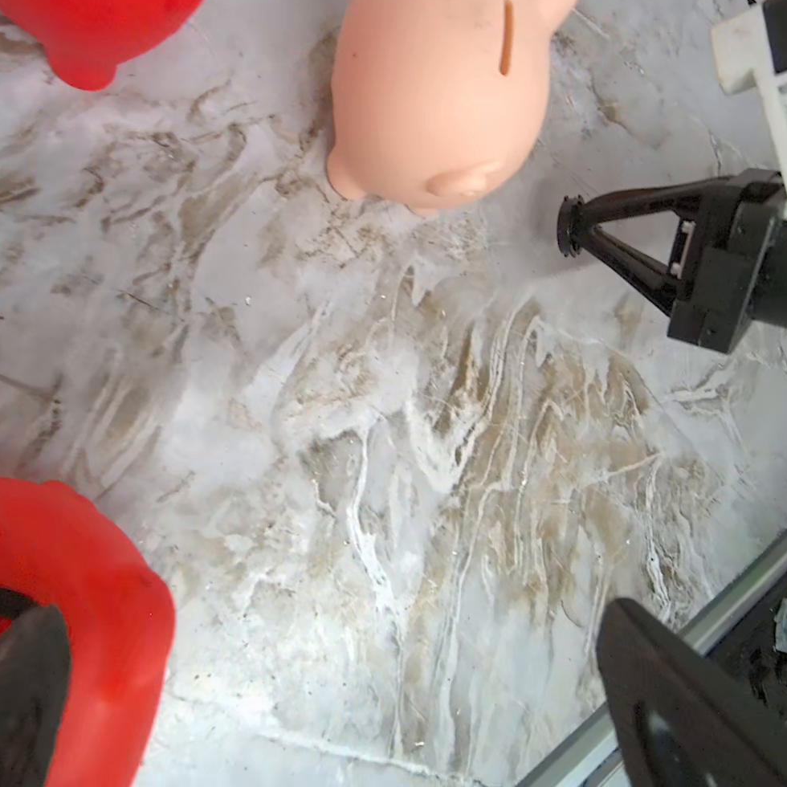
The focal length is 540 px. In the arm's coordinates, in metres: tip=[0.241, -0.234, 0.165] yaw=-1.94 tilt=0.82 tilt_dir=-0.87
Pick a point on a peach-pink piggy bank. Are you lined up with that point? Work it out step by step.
Peach-pink piggy bank: at (454, 12)
Going straight down, the gripper lands at: (171, 532)
Error right in the image ≈ 0.081 m
Error up in the image ≈ 0.190 m
Image right, in the arm's axes = (cos(yaw), sin(yaw)) = (cos(-1.94), sin(-1.94)) = (-0.361, -0.933)
Image up, in the arm's axes = (-sin(yaw), cos(yaw)) = (0.933, -0.361)
Move = error right * image right + error up * image up = 0.081 * (-0.361, -0.933) + 0.190 * (0.933, -0.361) = (0.148, -0.144) m
Goal = tip + move = (0.241, -0.234) + (0.148, -0.144) = (0.389, -0.378) m
Length of the move = sqrt(0.148^2 + (-0.144)^2) = 0.206 m
Lined up (within 0.02 m)? 0.206 >= 0.02, so no
